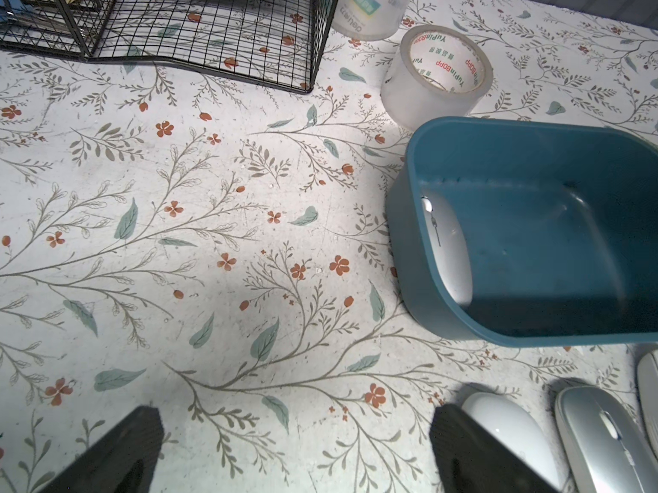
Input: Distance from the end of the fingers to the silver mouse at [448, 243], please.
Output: 7.3 inches
